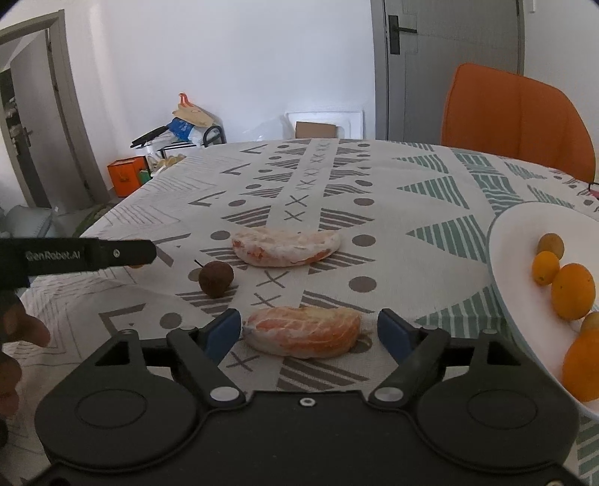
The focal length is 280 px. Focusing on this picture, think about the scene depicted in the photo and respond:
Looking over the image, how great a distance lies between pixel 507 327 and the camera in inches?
5.41

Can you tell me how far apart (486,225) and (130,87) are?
2418mm

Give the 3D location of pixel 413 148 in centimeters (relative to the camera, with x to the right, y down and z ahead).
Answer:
(15.7, -14.7, 37.8)

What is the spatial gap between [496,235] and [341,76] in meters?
1.509

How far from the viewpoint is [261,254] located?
0.642ft

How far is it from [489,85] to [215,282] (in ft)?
2.331

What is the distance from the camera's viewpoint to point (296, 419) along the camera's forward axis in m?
0.049

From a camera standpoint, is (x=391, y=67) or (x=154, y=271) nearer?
(x=154, y=271)

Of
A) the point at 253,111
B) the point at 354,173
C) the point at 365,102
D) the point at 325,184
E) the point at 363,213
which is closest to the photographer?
the point at 363,213

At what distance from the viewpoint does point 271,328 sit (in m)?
0.131

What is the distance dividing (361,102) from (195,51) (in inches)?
44.36

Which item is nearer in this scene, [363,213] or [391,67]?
[363,213]

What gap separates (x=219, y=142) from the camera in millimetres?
1690

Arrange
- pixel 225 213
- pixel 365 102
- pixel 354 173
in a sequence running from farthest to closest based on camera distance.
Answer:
pixel 365 102
pixel 354 173
pixel 225 213

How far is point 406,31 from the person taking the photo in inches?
42.02

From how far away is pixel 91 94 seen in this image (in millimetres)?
1593

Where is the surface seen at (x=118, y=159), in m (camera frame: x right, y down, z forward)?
(-1.754, -0.816, 2.068)

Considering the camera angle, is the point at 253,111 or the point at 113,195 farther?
the point at 113,195

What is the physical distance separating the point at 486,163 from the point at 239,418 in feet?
1.380

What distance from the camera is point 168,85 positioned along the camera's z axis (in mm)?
1560

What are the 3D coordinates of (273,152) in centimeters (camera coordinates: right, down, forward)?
(-5.2, -14.4, 40.4)

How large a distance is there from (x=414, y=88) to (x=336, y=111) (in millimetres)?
468

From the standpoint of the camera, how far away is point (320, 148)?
39.7 centimetres
